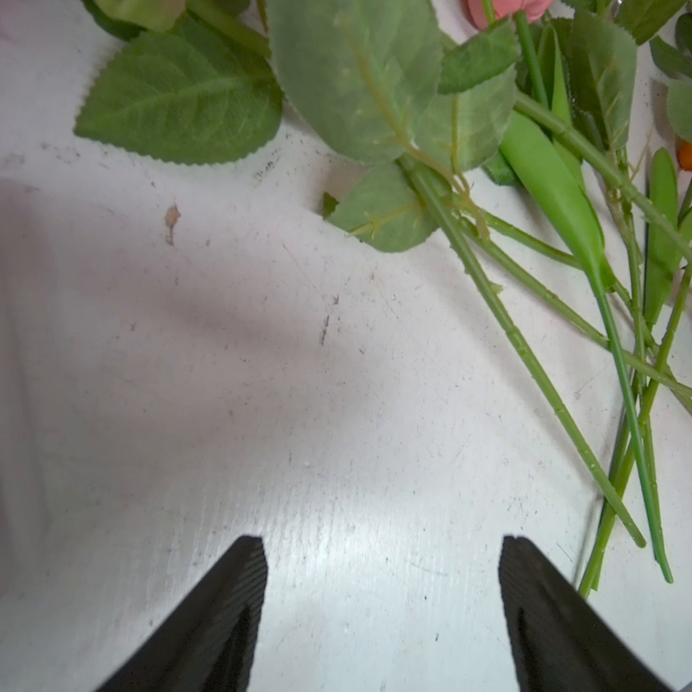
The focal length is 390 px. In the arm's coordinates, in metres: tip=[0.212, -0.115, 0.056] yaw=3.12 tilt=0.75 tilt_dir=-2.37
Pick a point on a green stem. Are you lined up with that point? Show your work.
Green stem: at (425, 185)
Where the gripper would land if lowered straight down: (305, 500)
Offset right in the picture ~ 0.026 m
Offset up in the picture ~ 0.098 m
Picture right, in the arm's axes = (cos(yaw), sin(yaw)) = (cos(3.12), sin(3.12)) = (-1.000, 0.022)
Picture up, in the arm's axes = (-sin(yaw), cos(yaw)) = (-0.022, -1.000)
Move = offset right * picture right + offset up * picture up = 0.026 * (-1.000, 0.022) + 0.098 * (-0.022, -1.000) = (-0.028, -0.097) m
New position = tip + move = (0.212, -0.115) + (-0.028, -0.097) = (0.184, -0.212) m
Distance to move = sqrt((-0.028)**2 + (-0.097)**2) = 0.101 m
Lined up (within 0.02 m)? 0.101 >= 0.02, so no
